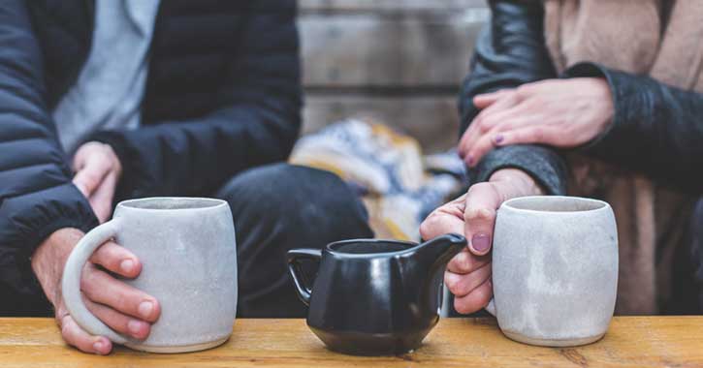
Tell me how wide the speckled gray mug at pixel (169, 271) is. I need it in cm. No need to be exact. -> 12 centimeters or so.
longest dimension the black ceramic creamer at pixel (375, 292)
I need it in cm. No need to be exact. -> It comes to about 12 centimeters.
